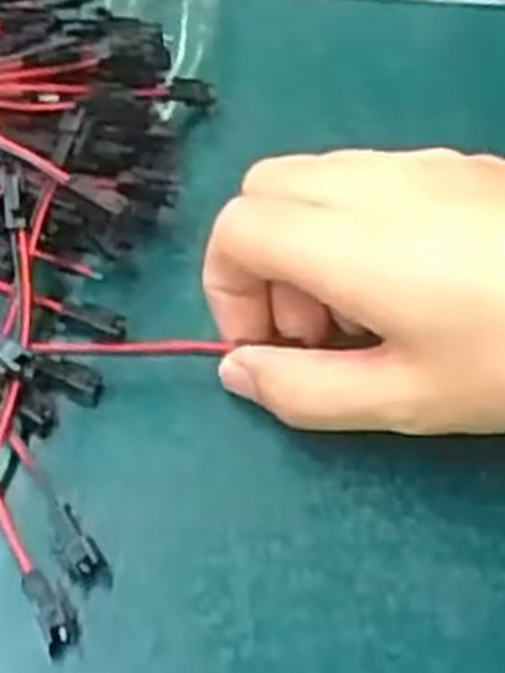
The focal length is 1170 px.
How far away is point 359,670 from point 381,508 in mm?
42

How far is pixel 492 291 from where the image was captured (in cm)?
27.2

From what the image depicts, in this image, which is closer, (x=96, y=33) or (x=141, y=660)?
(x=141, y=660)

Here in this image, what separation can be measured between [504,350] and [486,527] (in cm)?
5.9

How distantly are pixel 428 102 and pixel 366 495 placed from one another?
153 millimetres

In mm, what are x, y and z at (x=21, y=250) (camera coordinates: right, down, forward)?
(-66, -25, 331)

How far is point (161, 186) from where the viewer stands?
351 mm

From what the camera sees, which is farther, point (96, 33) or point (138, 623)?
point (96, 33)

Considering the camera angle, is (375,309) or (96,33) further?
(96,33)

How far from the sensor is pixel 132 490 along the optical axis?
0.312m

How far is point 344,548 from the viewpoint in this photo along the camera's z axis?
12.06 inches

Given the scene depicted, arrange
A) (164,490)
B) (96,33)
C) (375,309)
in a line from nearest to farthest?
(375,309) < (164,490) < (96,33)

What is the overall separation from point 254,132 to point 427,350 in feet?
0.446

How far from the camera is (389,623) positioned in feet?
0.973

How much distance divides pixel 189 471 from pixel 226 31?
6.95 inches

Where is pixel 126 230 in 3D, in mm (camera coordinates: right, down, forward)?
(-39, -32, 358)

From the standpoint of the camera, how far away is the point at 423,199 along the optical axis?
291 millimetres

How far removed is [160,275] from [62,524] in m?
0.088

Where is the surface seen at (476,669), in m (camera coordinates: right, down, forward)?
(0.053, 0.078, 0.290)

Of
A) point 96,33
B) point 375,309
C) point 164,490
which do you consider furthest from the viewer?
point 96,33

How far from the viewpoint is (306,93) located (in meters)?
0.401

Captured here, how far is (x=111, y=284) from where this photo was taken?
1.153 feet

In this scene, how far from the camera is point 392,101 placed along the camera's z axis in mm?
402
